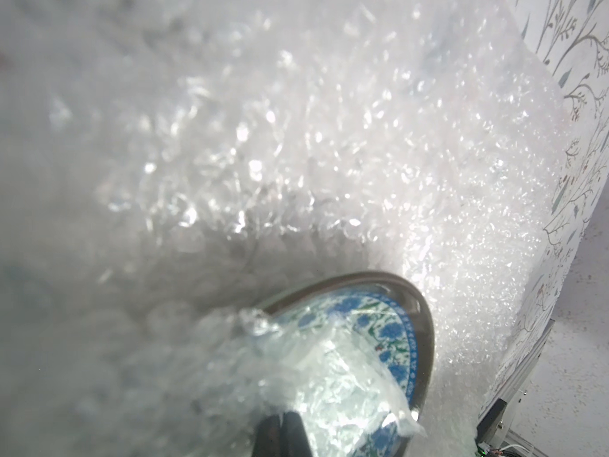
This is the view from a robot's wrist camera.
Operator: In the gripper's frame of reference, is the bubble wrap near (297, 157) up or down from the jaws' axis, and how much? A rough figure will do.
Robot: up: 3 inches
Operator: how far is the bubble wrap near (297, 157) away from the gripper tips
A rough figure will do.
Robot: approximately 3 inches
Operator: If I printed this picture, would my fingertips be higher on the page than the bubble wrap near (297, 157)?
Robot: no
